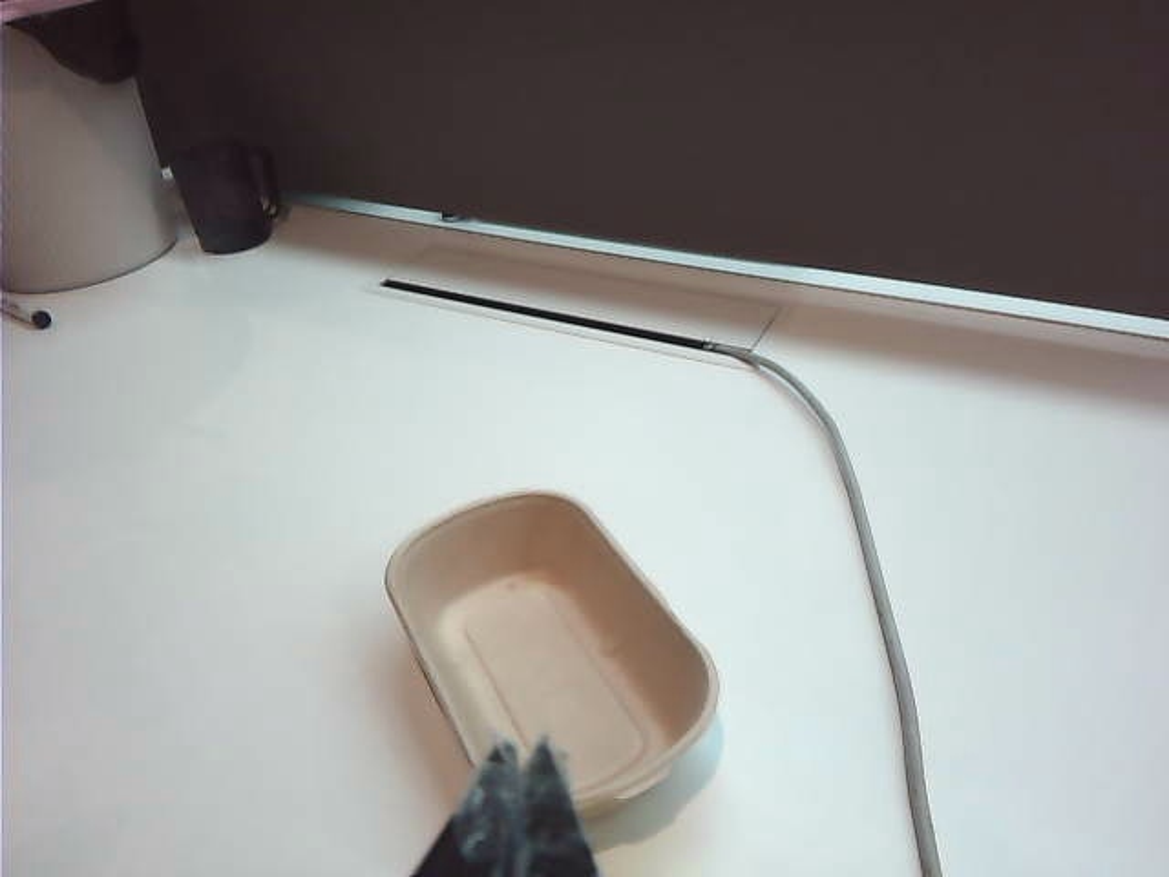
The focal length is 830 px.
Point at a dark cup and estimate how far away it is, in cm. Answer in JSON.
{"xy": [225, 194], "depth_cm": 85.6}
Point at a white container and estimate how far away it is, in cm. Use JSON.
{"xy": [73, 174], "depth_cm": 79.2}
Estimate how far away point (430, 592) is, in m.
0.443
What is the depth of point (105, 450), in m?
0.612
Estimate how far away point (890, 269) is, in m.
0.670
